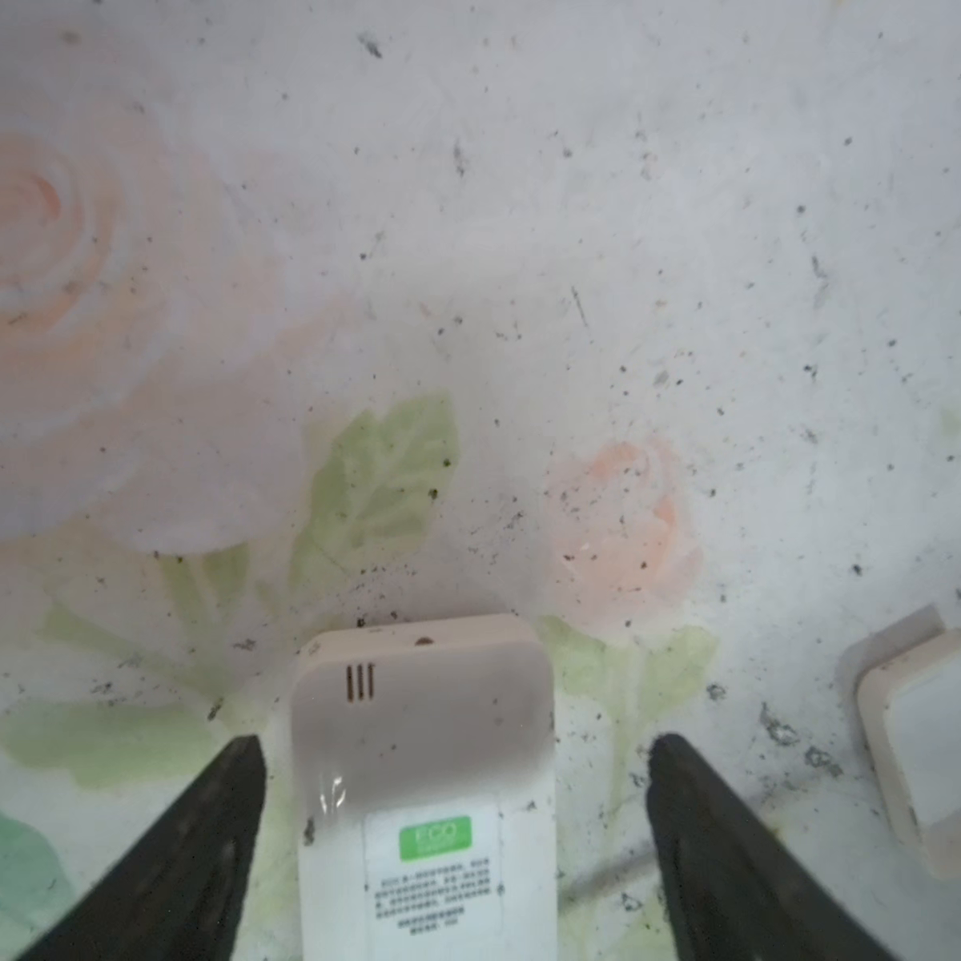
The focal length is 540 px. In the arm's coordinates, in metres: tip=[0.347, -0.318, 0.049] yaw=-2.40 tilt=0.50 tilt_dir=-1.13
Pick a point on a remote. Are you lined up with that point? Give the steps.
Remote: at (417, 715)
Spot straight below the gripper: (443, 733)
Offset right in the image ≈ -0.005 m
Offset up in the image ≈ 0.003 m
Image right, in the arm's axes = (cos(yaw), sin(yaw)) = (cos(-2.40), sin(-2.40)) = (-0.737, -0.675)
Image up, in the arm's axes = (-sin(yaw), cos(yaw)) = (0.675, -0.737)
Move = offset right × image right + offset up × image up = -0.005 × (-0.737, -0.675) + 0.003 × (0.675, -0.737) = (0.006, 0.001) m
New position = tip + move = (0.347, -0.318) + (0.006, 0.001) = (0.353, -0.317) m
Distance to move = √(0.006² + 0.001²) = 0.006 m
Lined up (within 0.02 m)? 0.006 < 0.02, so yes
